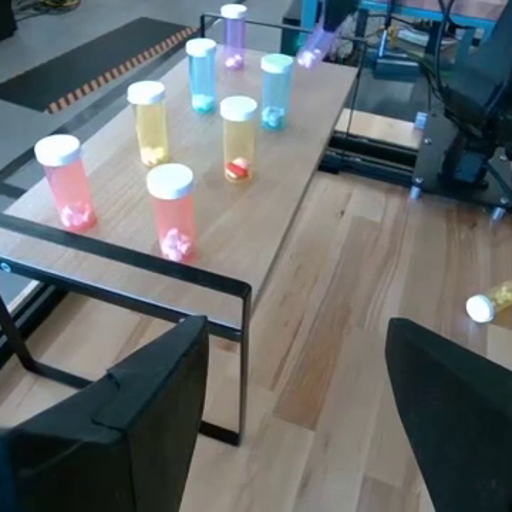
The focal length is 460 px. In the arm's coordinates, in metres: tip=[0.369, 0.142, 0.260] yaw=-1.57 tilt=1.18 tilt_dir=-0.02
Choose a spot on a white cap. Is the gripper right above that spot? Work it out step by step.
White cap: at (168, 179)
Spot straight below the gripper: below the picture
Offset right in the picture ≈ -0.063 m
Offset up in the picture ≈ 0.156 m
Picture right, in the arm's axes = (cos(yaw), sin(yaw)) = (cos(-1.57), sin(-1.57)) = (0.001, -1.000)
Picture up, in the arm's axes = (-sin(yaw), cos(yaw)) = (1.000, 0.001)
Move = offset right × picture right + offset up × picture up = -0.063 × (0.001, -1.000) + 0.156 × (1.000, 0.001) = (0.156, 0.063) m
Target = tip + move = (0.369, 0.142) + (0.156, 0.063) = (0.525, 0.205) m
Distance to move = √(0.156² + 0.063²) = 0.168 m
Lined up (within 0.02 m)? 0.168 ≥ 0.02, so no
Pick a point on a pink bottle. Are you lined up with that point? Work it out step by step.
Pink bottle: at (57, 148)
Spot straight below the gripper: below the picture
Offset right in the picture ≈ -0.135 m
Offset up in the picture ≈ 0.185 m
Picture right, in the arm's axes = (cos(yaw), sin(yaw)) = (cos(-1.57), sin(-1.57)) = (0.001, -1.000)
Picture up, in the arm's axes = (-sin(yaw), cos(yaw)) = (1.000, 0.001)
Move = offset right × picture right + offset up × picture up = -0.135 × (0.001, -1.000) + 0.185 × (1.000, 0.001) = (0.185, 0.135) m
Target = tip + move = (0.369, 0.142) + (0.185, 0.135) = (0.554, 0.277) m
Distance to move = √(0.185² + 0.135²) = 0.229 m
Lined up (within 0.02 m)? 0.229 ≥ 0.02, so no
